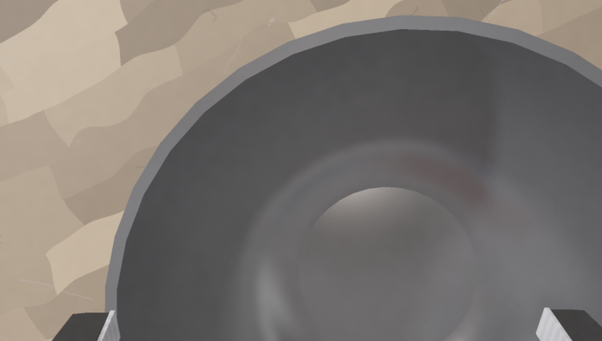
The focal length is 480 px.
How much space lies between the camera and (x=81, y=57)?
6.47 inches

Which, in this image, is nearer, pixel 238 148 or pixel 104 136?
pixel 238 148

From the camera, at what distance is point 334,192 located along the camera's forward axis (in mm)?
157

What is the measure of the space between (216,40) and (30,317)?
0.121 m

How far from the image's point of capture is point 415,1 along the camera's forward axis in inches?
6.06

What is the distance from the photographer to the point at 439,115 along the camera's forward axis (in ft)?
0.456

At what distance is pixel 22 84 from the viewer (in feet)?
0.548

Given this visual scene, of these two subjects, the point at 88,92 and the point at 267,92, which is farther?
the point at 88,92

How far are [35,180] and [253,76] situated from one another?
0.347 feet

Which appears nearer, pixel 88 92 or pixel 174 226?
pixel 174 226

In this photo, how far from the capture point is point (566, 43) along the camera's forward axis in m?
0.151

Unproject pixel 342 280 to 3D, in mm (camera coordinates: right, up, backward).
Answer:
(14, -37, -160)

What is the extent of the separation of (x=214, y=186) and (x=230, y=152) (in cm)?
1.2

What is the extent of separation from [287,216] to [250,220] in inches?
0.50

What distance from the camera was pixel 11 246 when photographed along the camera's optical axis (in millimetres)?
173

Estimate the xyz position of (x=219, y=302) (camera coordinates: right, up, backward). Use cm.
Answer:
(-2.6, -4.1, -15.0)

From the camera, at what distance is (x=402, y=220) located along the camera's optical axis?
0.157 metres
